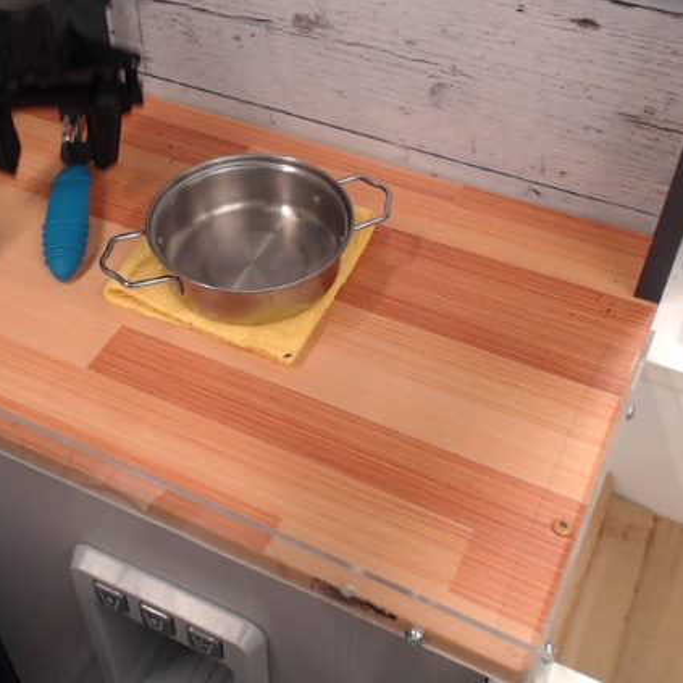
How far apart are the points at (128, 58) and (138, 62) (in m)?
0.005
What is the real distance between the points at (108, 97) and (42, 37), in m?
0.044
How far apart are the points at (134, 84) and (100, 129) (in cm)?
2.9
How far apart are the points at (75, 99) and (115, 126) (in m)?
0.024
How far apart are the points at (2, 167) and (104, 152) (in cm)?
5.6
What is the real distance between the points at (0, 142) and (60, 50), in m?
0.066
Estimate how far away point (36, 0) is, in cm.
43.6
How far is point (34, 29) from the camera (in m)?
0.455
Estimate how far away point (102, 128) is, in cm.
49.9
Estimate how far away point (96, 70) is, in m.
0.478
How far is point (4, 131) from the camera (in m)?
0.516
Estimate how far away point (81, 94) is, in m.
0.493
